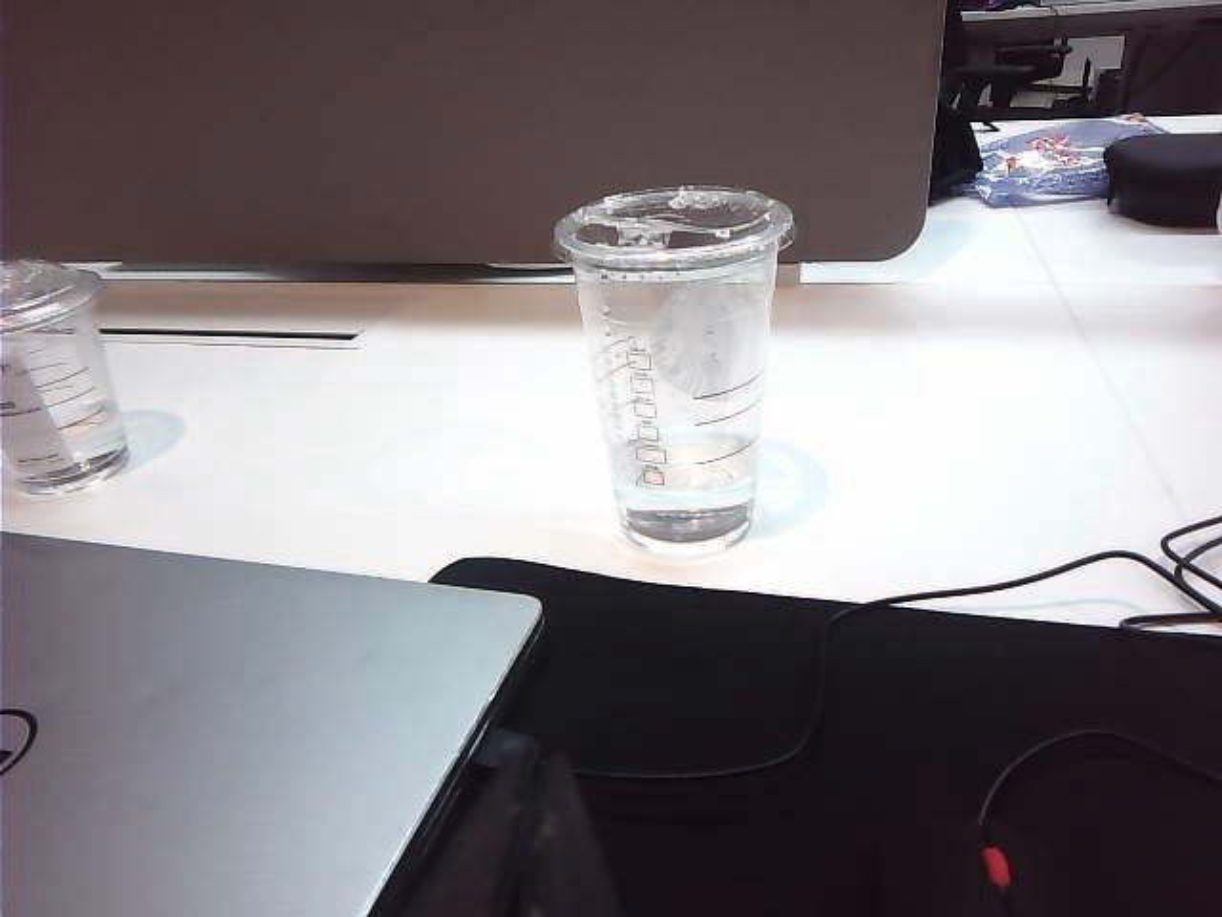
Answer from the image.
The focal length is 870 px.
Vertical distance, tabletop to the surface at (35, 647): 2.3 cm.
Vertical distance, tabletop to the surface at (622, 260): 14.2 cm.
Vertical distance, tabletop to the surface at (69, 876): 2.3 cm.
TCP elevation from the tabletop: 15.5 cm.
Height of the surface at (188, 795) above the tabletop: 2.3 cm.
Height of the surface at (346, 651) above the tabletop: 2.5 cm.
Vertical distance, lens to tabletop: 23.2 cm.
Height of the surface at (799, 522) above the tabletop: 0.0 cm.
